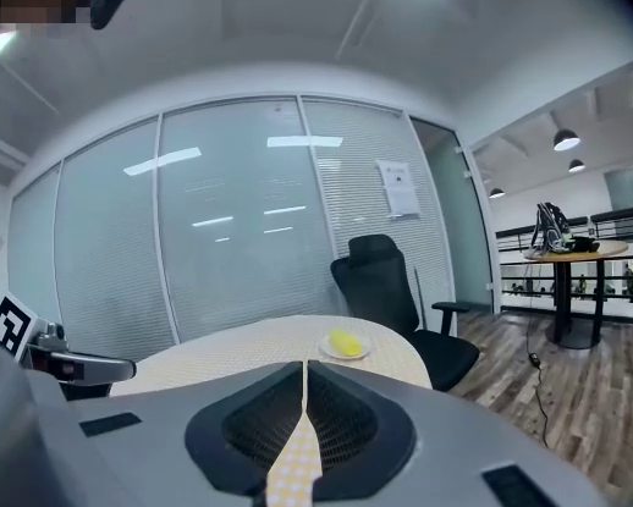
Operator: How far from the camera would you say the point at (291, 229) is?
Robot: 115.5 centimetres
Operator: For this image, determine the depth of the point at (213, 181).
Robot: 105.6 centimetres
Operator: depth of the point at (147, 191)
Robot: 92.0 centimetres
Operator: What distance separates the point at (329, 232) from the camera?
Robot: 121.3 centimetres
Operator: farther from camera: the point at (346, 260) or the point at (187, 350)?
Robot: the point at (346, 260)
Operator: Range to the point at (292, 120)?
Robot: 125.7 centimetres
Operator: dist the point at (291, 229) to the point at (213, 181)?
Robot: 59.4 centimetres
